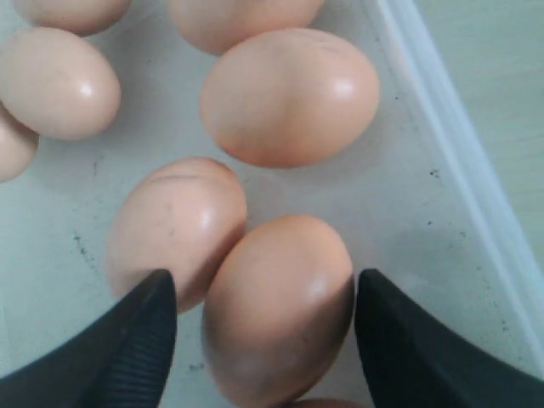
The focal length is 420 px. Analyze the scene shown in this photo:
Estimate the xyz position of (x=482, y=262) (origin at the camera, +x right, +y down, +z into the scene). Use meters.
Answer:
(0.060, 0.022, 0.119)

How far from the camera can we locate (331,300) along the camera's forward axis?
0.330 ft

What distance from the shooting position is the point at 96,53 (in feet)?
0.506

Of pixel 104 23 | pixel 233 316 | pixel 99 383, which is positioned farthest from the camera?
pixel 104 23

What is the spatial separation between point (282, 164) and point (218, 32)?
0.046m

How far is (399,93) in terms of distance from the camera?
13.6cm

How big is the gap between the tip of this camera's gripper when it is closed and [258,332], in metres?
0.021

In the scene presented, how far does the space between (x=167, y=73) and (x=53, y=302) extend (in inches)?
4.62

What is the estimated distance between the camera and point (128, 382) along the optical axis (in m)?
0.078

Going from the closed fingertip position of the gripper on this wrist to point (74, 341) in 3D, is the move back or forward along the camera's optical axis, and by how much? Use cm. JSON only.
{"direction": "back", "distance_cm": 4.0}

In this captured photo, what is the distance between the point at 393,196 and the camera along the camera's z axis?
133mm

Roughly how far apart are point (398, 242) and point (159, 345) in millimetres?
75

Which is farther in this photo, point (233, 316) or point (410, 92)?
point (410, 92)

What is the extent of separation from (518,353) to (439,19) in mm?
101

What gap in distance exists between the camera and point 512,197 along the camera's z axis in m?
0.118

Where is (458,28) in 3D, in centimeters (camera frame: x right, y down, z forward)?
(5.9, -4.9, 13.2)

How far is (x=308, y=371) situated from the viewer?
0.330ft

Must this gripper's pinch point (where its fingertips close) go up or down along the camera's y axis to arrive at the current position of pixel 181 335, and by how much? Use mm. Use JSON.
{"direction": "down", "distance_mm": 25}

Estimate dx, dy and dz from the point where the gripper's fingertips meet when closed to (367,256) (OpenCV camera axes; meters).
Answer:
(0.031, -0.009, 0.014)

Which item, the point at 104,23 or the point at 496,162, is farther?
the point at 104,23

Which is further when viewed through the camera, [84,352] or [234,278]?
[234,278]

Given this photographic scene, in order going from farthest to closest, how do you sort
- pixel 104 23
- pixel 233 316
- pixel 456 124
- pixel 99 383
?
pixel 104 23 → pixel 456 124 → pixel 233 316 → pixel 99 383

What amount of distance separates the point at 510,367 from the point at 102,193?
16.8 cm

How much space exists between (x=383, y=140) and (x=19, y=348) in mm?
195

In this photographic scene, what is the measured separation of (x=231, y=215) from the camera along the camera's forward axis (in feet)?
0.404

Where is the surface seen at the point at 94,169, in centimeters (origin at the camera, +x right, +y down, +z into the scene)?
(-8.1, -0.7, 19.4)

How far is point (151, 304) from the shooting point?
0.095 m
